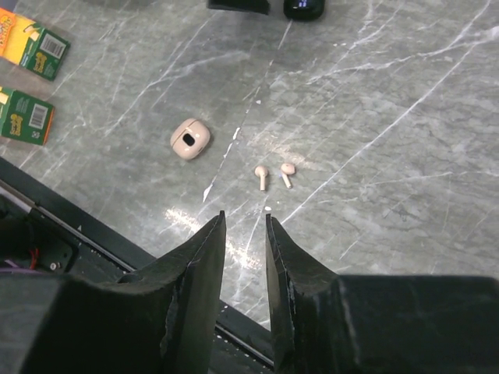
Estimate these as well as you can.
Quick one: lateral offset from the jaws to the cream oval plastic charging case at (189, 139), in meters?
0.083 meters left
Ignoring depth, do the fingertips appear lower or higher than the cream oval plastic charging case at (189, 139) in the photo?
lower
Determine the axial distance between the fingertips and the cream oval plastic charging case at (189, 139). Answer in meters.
0.224 meters
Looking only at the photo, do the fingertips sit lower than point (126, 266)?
no
